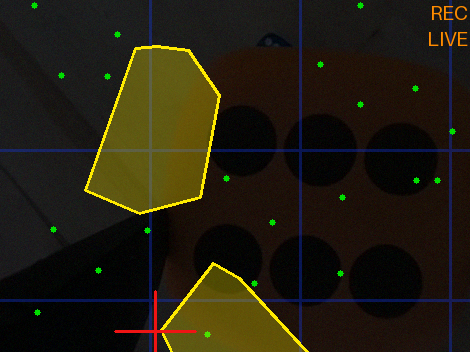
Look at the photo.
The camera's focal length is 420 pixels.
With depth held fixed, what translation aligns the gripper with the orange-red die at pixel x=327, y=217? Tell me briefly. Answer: Shift it 0.0 centimetres to the right and 0.6 centimetres up.
